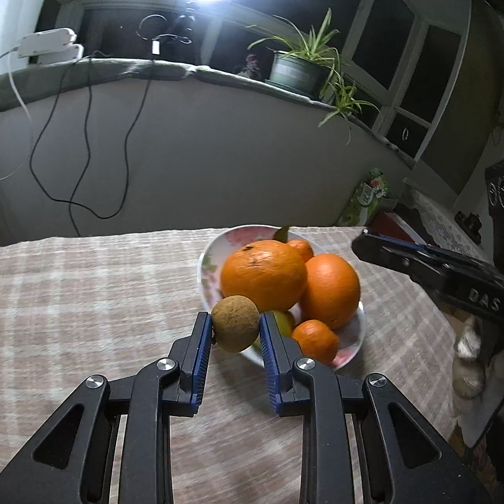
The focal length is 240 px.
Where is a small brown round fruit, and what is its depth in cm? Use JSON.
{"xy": [235, 315], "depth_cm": 11.6}
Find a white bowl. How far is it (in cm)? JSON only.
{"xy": [230, 240], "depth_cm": 25.0}
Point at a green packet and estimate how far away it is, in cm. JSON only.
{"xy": [361, 205], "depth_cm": 82.6}
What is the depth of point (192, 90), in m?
0.386
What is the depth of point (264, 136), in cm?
53.5
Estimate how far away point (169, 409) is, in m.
0.066
